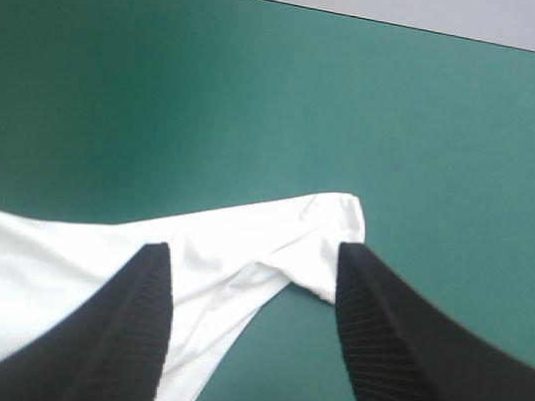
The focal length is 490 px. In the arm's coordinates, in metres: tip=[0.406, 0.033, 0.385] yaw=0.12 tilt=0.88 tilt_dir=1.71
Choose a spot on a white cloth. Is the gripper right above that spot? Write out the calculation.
White cloth: pixel (8, 275)
Going straight down, the gripper lands at: (248, 381)
Offset right in the image: about -0.207 m
Offset up in the image: about 0.078 m
Image right, in the arm's axes = (cos(yaw), sin(yaw)) = (cos(0.12), sin(0.12)) = (0.993, 0.120)
Image up, in the arm's axes = (-sin(yaw), cos(yaw)) = (-0.120, 0.993)
Move = offset right * image right + offset up * image up = -0.207 * (0.993, 0.120) + 0.078 * (-0.120, 0.993) = (-0.215, 0.053) m
New position = tip + move = (0.406, 0.033) + (-0.215, 0.053) = (0.191, 0.086) m
Distance to move = sqrt((-0.215)^2 + 0.053^2) = 0.221 m
Lined up (within 0.02 m)? 0.221 >= 0.02, so no
